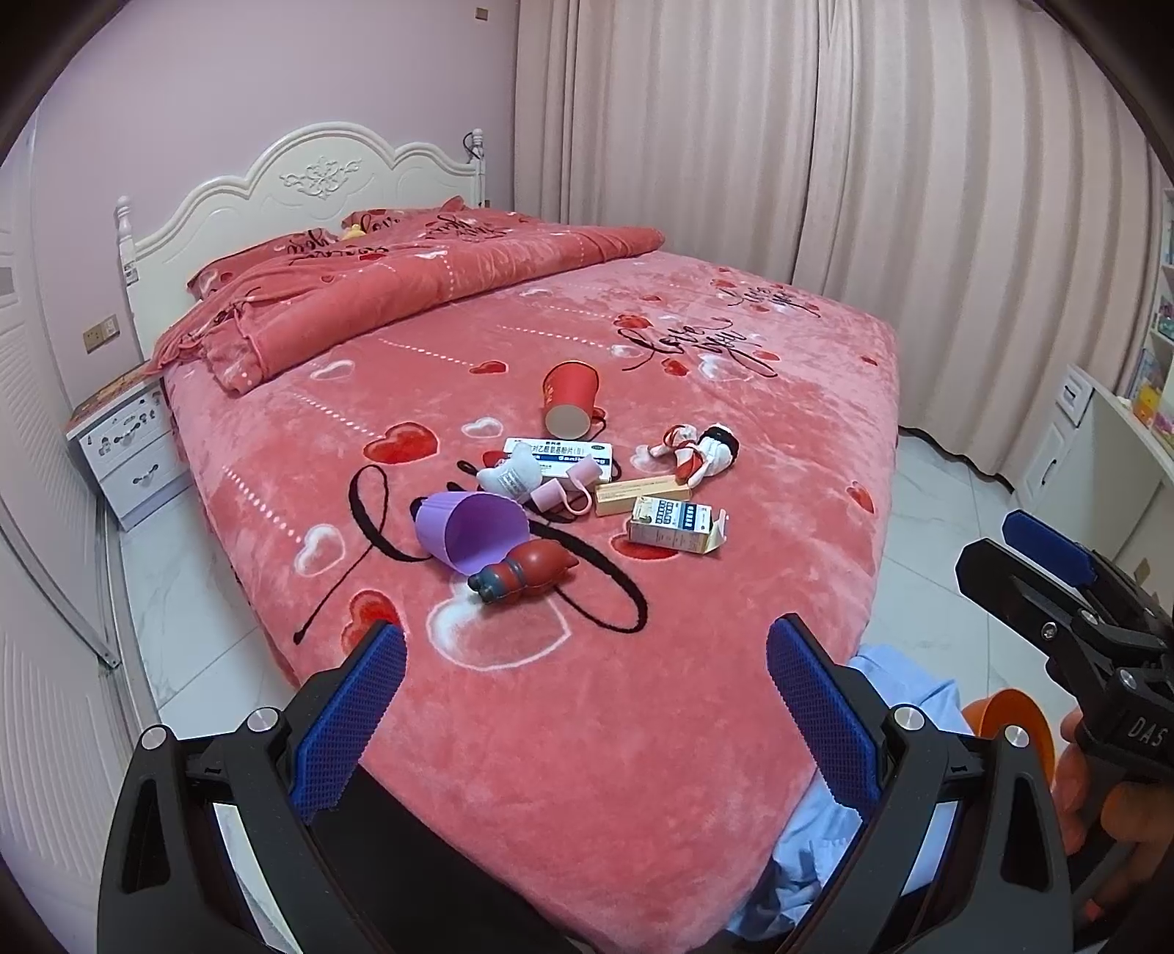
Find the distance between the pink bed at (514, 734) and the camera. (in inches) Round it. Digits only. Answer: 10
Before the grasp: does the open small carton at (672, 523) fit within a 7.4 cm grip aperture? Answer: yes
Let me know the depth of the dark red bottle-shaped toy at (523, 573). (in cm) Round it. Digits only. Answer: 33
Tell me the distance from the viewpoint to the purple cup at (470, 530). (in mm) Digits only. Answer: 351
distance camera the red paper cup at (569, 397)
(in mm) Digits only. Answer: 489
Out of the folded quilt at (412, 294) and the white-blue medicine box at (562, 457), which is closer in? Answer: white-blue medicine box
